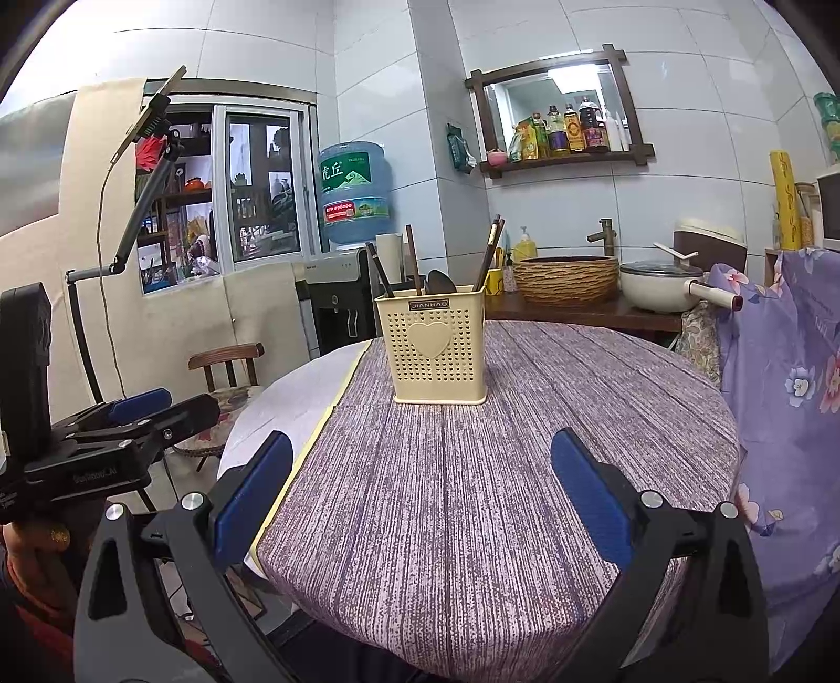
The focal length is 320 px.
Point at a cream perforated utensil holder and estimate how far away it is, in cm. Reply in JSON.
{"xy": [436, 333], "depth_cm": 41.7}
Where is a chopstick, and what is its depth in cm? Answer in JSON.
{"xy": [383, 278], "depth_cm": 44.6}
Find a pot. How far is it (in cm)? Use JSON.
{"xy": [660, 288], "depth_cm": 68.1}
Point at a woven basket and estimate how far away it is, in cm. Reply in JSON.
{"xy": [561, 280], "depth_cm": 89.6}
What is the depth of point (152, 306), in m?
0.754
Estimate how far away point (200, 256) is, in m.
1.009
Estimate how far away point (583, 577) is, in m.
0.155
